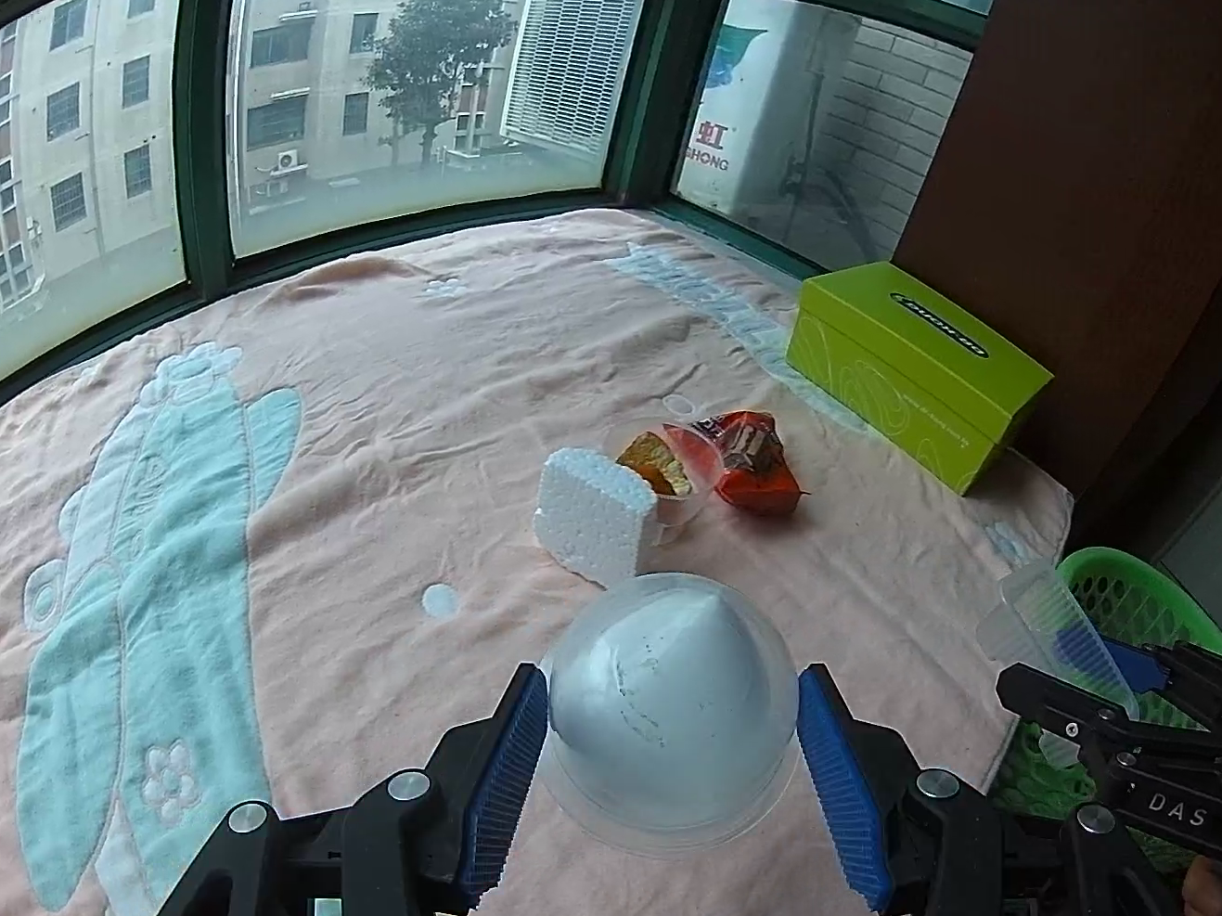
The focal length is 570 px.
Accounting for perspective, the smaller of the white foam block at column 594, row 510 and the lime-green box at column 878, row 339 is the white foam block.
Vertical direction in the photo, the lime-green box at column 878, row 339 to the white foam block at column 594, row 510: down.
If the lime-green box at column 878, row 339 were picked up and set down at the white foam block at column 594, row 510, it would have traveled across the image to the left.
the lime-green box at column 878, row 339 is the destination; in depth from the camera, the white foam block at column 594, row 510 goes farther
